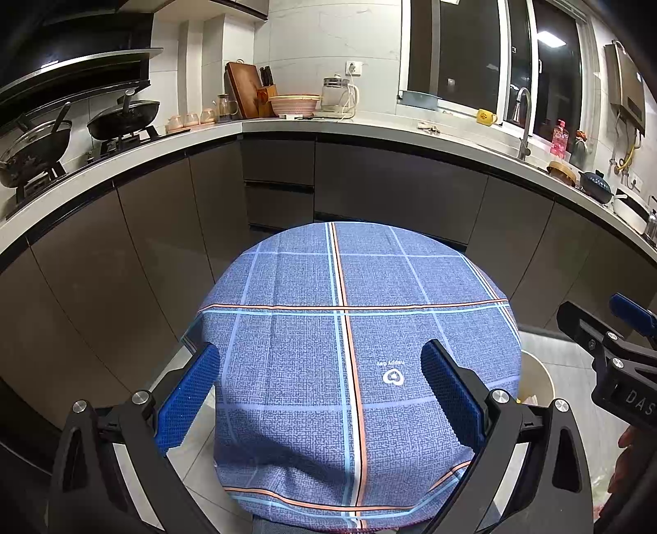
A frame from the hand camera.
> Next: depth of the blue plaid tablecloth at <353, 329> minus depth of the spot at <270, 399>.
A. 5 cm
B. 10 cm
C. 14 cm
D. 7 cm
B
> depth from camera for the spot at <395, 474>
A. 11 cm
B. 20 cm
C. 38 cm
B
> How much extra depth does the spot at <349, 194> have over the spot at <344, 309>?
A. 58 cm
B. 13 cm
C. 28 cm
A
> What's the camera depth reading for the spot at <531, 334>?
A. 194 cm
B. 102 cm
B
